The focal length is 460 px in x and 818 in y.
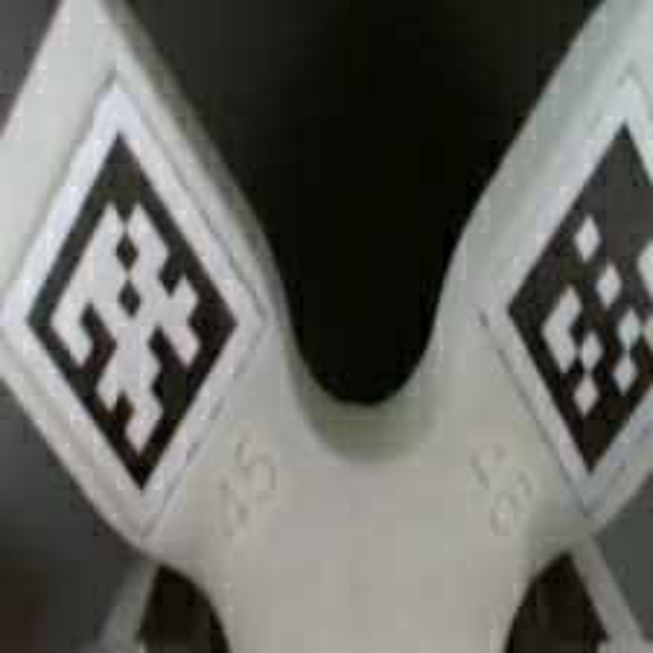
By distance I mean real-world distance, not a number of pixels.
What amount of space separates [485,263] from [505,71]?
46 mm

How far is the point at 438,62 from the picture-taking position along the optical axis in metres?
0.098

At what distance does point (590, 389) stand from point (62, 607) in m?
0.119

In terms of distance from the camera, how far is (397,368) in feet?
0.352

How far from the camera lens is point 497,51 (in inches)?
3.86

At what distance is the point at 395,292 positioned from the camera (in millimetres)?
105

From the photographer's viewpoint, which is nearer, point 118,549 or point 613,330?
point 613,330

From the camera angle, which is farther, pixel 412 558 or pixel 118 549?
pixel 118 549

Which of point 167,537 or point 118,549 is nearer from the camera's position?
point 167,537

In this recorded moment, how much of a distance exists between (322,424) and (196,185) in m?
0.027

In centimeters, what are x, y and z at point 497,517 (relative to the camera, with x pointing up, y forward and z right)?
(-1.7, 7.0, 2.5)

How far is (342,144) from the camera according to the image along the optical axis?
100 mm

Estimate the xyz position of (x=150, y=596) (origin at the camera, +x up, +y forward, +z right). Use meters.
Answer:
(-0.023, 0.069, -0.027)

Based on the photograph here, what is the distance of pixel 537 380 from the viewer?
0.066 meters

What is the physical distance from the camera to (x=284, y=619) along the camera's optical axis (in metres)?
0.071

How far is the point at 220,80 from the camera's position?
0.098 metres

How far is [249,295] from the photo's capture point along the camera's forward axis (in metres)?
0.063

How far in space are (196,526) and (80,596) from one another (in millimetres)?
66

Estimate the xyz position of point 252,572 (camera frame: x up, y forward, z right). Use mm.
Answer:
(-21, 70, -12)

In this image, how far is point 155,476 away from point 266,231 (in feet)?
0.146

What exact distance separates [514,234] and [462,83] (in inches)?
1.66
